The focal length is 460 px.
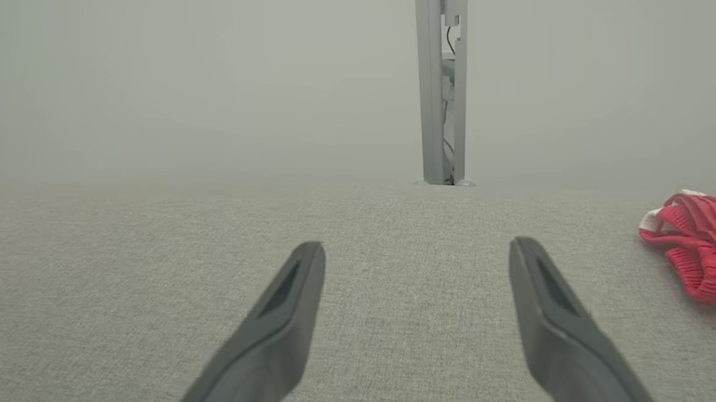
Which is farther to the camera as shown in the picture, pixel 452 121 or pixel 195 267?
pixel 452 121

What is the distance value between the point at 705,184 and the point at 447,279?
1.912 feet

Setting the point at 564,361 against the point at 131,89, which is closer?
the point at 564,361

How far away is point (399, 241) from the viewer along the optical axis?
1.167ft

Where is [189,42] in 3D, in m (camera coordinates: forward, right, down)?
(0.772, -0.266, -0.253)

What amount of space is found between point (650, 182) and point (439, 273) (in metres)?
0.538

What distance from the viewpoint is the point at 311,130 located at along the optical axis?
787mm

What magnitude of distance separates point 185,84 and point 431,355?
0.706 meters

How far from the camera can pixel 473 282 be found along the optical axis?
11.70 inches

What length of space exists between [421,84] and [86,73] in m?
0.584

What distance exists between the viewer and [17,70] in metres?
0.885

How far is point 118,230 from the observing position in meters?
0.420

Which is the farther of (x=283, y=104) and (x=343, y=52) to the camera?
(x=283, y=104)

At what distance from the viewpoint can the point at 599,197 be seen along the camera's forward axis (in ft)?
1.312

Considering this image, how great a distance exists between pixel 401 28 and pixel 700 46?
1.350ft

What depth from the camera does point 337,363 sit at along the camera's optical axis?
0.814 feet

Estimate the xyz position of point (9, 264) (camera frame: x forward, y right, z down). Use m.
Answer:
(0.385, -0.271, 0.050)

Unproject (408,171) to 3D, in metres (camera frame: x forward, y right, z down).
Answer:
(0.776, 0.086, -0.050)

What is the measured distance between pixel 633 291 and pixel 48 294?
15.52 inches

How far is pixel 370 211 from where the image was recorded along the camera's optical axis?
412mm

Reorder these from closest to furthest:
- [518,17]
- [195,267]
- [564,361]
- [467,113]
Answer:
[564,361]
[195,267]
[518,17]
[467,113]

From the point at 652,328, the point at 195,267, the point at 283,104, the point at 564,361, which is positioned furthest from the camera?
the point at 283,104

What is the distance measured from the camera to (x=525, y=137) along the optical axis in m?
0.698
